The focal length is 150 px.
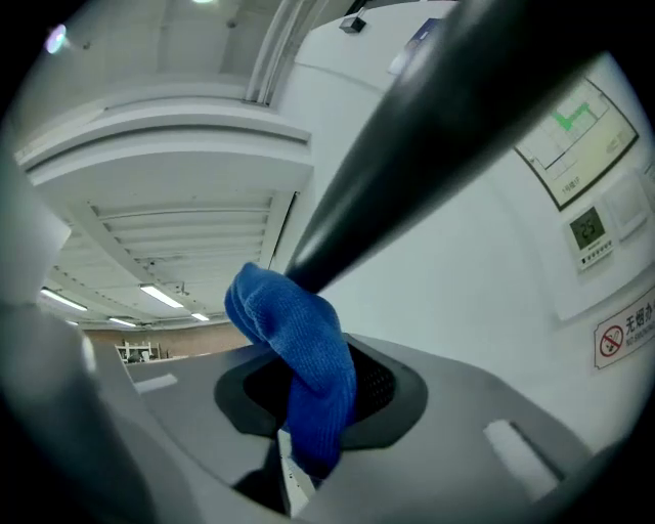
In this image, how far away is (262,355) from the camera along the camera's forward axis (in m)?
0.070

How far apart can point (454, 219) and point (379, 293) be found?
34.1 cm

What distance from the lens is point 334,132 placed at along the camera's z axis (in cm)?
66.9

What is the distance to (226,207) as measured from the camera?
125.4cm

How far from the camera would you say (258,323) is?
7.2 cm

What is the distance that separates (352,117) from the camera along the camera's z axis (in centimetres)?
54.0

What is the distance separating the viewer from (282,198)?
1.217m

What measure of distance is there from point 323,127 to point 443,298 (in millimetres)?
1017

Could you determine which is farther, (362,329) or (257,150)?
(257,150)

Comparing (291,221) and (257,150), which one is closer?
(257,150)

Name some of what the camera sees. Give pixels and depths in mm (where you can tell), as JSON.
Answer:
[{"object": "blue cloth", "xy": [302, 359], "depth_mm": 64}, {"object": "black pole", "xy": [430, 144]}]

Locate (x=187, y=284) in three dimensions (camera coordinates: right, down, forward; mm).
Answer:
(-2418, 422, 2130)

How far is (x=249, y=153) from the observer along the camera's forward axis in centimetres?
68.6

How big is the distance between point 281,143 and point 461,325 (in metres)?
1.245

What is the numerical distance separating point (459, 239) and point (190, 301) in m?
4.377

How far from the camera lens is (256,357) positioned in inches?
2.67

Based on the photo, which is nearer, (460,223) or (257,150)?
(460,223)

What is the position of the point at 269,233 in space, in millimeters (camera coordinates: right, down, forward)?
(-651, -289, 1666)
